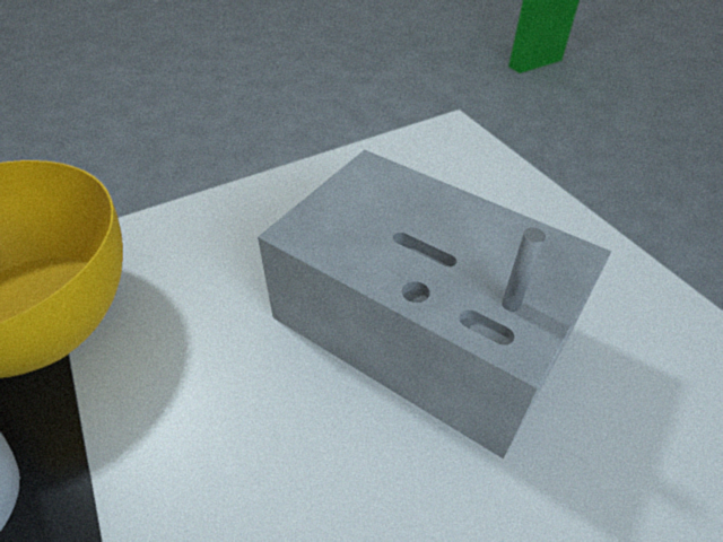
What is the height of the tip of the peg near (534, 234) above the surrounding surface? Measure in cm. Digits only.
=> 5
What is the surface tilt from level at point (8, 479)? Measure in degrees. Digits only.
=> 81
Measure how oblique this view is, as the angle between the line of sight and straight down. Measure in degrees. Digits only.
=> 43
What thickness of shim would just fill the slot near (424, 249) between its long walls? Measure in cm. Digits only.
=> 1
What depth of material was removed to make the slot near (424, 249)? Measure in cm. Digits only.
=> 1
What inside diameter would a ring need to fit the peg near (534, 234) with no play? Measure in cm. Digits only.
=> 1
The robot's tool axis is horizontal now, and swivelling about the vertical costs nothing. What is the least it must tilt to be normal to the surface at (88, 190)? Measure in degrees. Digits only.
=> 6
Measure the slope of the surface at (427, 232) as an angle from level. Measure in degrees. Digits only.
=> 0
